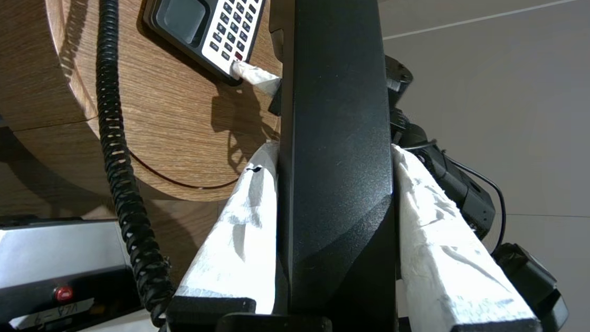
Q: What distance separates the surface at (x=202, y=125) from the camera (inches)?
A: 19.3 inches
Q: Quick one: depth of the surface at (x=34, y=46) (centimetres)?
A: 31.3 centimetres
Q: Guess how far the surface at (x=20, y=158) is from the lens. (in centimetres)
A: 80.5 centimetres
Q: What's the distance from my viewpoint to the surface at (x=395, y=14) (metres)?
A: 0.870 metres
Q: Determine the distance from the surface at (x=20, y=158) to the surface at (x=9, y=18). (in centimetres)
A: 62.0 centimetres
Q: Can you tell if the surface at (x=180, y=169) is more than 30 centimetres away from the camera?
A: yes
